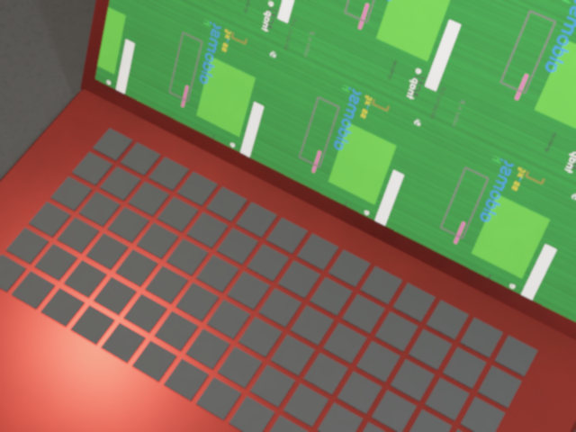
Q: Tell me the distance from the viewpoint to the laptop at x=300, y=223.
A: 0.557 metres
Q: Tell me the distance from the camera to the spot at pixel x=291, y=202.
A: 0.564 metres
Q: Where along the depth axis is the spot at pixel x=244, y=292, counting from the camera?
A: 0.535 metres
Q: Do you think the spot at pixel x=64, y=165 or the spot at pixel x=556, y=415 is closer to the camera?
A: the spot at pixel x=556, y=415
Q: Compute the depth of the spot at pixel x=253, y=212 in camera coordinates.
A: 0.560 metres
Q: Distance of the spot at pixel x=402, y=167 from the lens?
A: 0.529 metres
Q: How far does the spot at pixel x=20, y=191 lie from the point of view of this shot?
A: 0.569 metres
